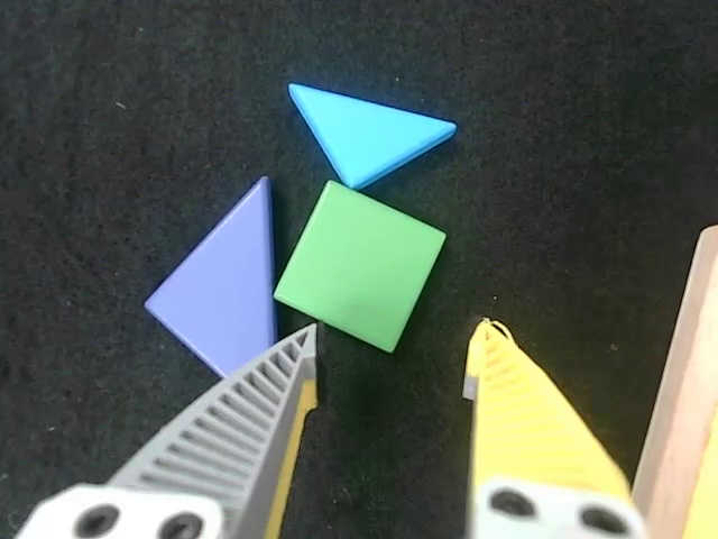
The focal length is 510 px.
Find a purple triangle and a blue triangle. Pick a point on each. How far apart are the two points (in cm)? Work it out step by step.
Purple triangle: pixel (218, 286), depth: about 13.2 cm
Blue triangle: pixel (371, 133), depth: about 13.6 cm
Gap in the image plane: about 5.7 cm
Depth gap = 13.6 - 13.2 = 0.4 cm
Straight-line distance = sqrt(gap in the image plane^2 + depth gap^2) = sqrt(5.7^2 + 0.4^2) = 5.7 cm
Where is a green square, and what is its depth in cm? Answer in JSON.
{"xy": [359, 265], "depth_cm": 13.2}
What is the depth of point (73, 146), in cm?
14.6
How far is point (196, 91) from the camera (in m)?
0.15
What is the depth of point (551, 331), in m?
0.14
